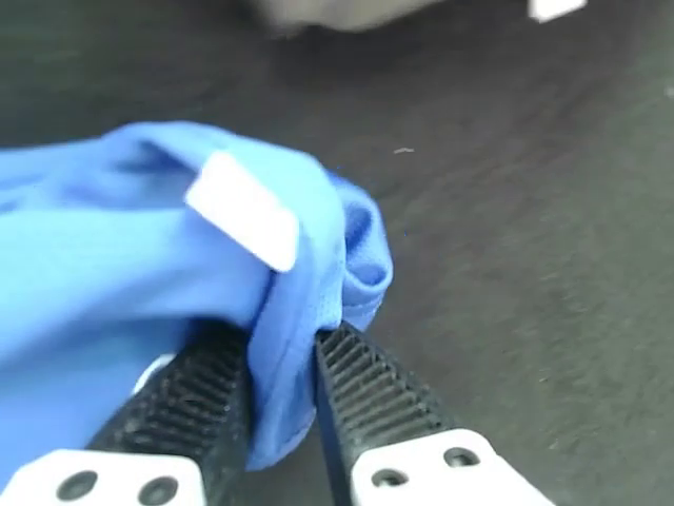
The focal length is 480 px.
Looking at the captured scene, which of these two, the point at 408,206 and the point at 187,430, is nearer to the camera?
the point at 187,430

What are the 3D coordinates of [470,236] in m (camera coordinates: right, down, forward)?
(0.036, -0.002, 0.120)

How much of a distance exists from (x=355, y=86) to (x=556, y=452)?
11.0 centimetres

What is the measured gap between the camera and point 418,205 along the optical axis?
0.12 meters

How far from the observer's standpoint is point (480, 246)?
4.77 inches

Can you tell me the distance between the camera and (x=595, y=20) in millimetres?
121

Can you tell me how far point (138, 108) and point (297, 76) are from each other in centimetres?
3.6

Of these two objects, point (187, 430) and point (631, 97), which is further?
point (631, 97)

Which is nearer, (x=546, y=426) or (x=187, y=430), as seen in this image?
(x=187, y=430)

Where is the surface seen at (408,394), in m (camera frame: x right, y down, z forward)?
(0.016, 0.028, 0.092)

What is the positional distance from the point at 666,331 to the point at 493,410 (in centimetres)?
5.4

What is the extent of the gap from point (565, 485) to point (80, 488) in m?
0.12

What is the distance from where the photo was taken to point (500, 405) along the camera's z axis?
0.13 m

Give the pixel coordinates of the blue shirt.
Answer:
[159,233]

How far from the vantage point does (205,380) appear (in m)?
0.10

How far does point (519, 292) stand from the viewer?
0.12 m

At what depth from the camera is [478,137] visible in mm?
119

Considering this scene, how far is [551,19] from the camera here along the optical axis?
120mm
